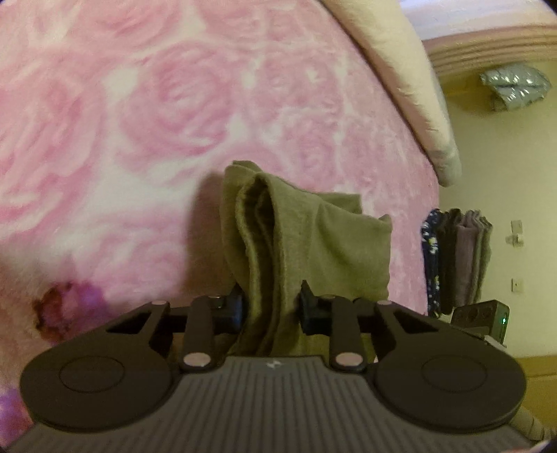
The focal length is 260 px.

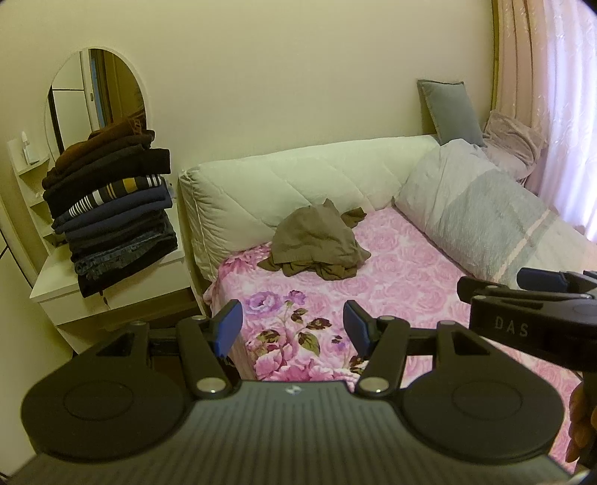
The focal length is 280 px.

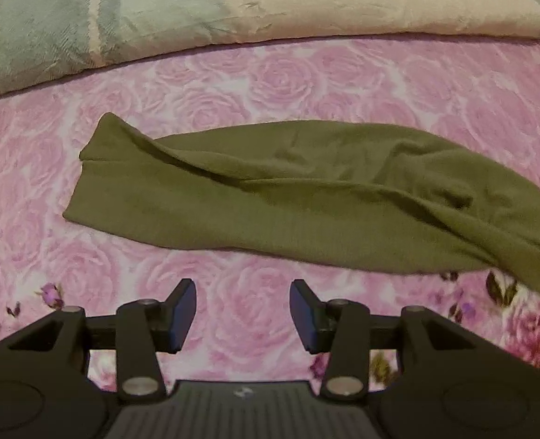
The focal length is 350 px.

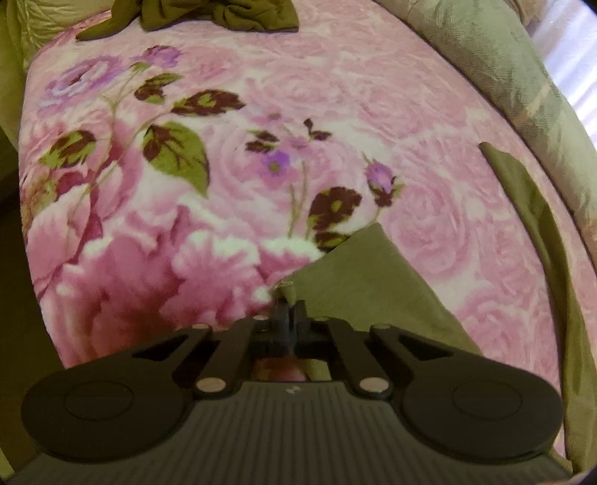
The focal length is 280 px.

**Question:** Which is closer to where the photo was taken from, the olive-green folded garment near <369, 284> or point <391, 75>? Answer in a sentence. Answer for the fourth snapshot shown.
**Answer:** The olive-green folded garment near <369, 284> is nearer.

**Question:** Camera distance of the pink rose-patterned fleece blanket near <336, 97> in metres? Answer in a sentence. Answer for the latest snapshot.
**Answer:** It's roughly 0.273 m from the lens.

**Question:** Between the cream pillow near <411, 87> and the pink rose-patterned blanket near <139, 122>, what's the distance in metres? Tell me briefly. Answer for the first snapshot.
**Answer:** Around 0.669 m, point to point.

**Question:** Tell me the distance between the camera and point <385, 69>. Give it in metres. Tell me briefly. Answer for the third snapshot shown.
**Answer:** Close to 0.611 m.

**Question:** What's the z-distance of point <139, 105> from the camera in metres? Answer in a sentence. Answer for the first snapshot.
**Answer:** That's 0.150 m.

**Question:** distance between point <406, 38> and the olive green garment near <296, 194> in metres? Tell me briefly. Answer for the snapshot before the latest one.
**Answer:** About 0.483 m.

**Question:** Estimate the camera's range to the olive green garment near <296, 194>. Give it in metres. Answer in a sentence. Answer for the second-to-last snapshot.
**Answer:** It's roughly 0.479 m from the lens.

